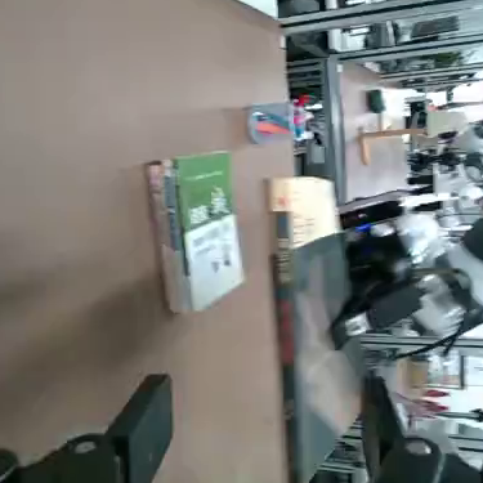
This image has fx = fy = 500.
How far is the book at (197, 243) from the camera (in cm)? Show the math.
Physical span ≈ 23.9 cm
Edge pixels: (187, 156), (205, 306)
Apparent span = √((205 - 187)² + (306 - 156)²) = 151 px
Distance from the camera = focal length × physical span / apparent span = 500 × 23.9 / 151 = 79.1 cm
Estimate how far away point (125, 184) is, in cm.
67.9
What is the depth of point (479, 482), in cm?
10.3
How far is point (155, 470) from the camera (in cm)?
12.8
